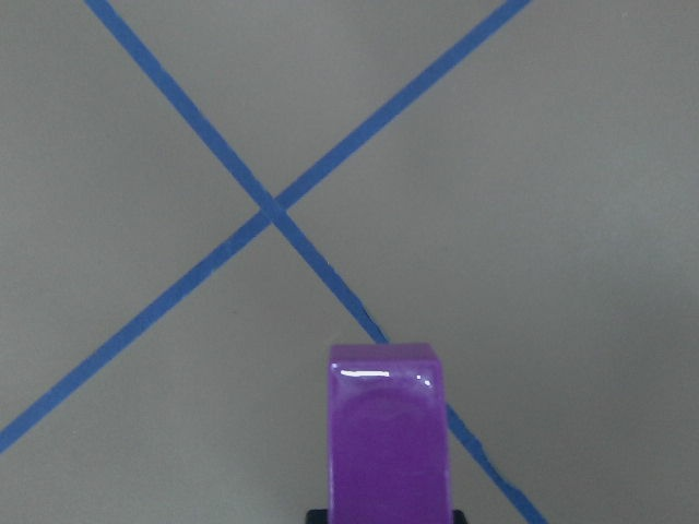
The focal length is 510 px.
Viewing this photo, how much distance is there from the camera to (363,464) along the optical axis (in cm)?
13.6

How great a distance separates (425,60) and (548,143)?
0.092 m

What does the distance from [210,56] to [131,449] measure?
0.235m

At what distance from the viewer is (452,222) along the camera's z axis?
31.2cm

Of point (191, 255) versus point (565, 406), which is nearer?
point (191, 255)

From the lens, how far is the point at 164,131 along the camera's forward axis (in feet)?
0.958

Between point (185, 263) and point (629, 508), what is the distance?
0.327 meters

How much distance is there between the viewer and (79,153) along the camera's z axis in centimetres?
28.8

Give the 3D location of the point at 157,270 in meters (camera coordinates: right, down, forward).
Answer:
(-0.112, 0.003, 0.296)

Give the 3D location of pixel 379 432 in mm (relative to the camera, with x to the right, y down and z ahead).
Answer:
(8, 46, 138)

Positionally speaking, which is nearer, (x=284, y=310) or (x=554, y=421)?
(x=284, y=310)

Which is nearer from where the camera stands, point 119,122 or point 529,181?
point 119,122

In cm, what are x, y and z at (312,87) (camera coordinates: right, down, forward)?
(-2.2, -10.4, 29.9)

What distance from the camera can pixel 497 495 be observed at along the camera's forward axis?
1.065ft

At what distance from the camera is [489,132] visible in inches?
12.24

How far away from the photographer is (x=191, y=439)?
0.995 feet

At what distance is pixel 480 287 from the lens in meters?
0.316

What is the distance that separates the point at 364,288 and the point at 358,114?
0.105 metres

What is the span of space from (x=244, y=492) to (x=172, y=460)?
47 millimetres

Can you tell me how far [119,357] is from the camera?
11.69 inches

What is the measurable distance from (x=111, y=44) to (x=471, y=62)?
20.9 cm
